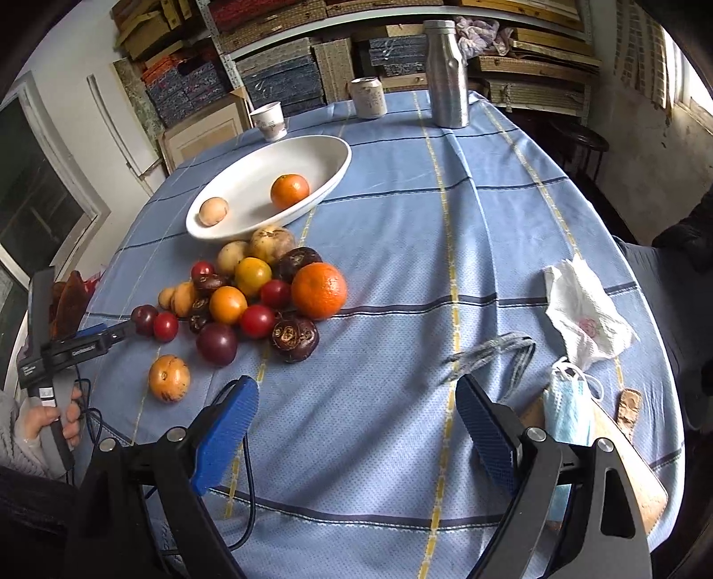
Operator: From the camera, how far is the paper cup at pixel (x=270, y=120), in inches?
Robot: 18.9 inches.
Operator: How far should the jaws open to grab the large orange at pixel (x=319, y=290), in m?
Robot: 0.045 metres.
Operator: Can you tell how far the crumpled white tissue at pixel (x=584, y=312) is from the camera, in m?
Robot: 0.169 metres.
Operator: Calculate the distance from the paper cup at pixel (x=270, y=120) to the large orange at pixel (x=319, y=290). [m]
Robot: 0.503 metres.
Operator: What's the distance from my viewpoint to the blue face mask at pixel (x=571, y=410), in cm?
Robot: 11.3 centimetres.
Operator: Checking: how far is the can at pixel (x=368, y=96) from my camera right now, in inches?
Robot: 16.8 inches.
